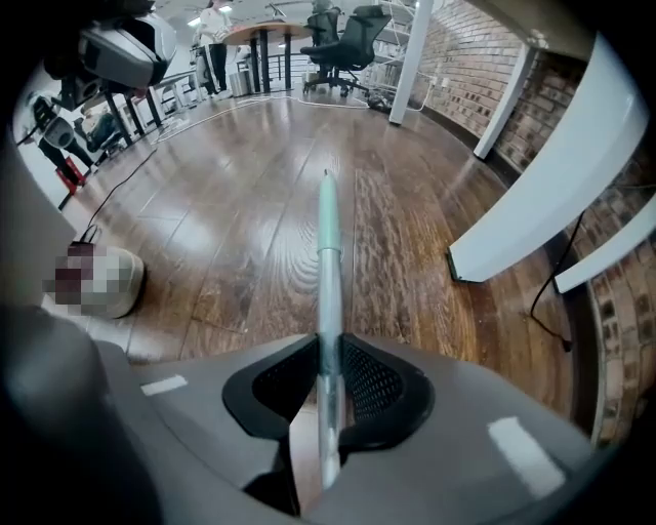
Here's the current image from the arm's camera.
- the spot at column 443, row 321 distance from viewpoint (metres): 0.148
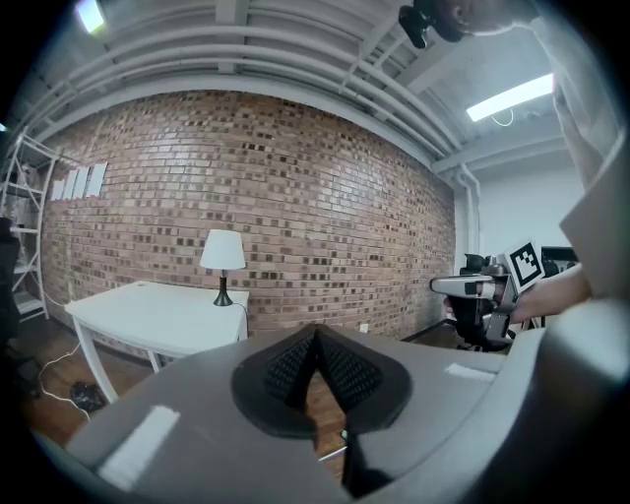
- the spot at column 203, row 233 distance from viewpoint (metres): 0.825
